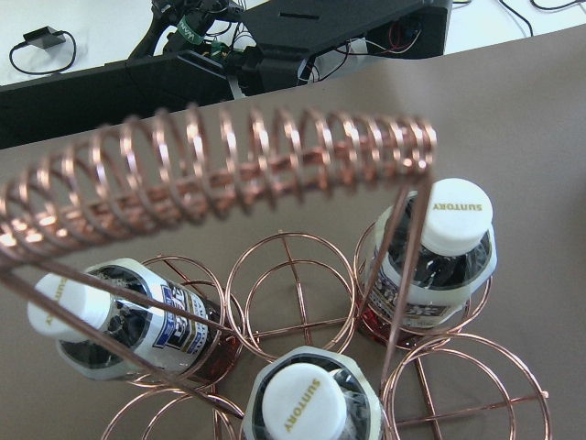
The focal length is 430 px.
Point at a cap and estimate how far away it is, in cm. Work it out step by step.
Position in the image: (459, 219)
Endpoints: (450, 256), (466, 180)
Span in pixels = sqrt((466 - 450)^2 + (256 - 180)^2) = 78 px
Real span ≈ 3.4 cm
Depth = focal length * real span / span in pixels = 430 * 3.4 / 78 = 18.7 cm
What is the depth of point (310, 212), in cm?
43.2
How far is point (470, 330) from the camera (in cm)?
36.3
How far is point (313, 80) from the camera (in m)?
0.587
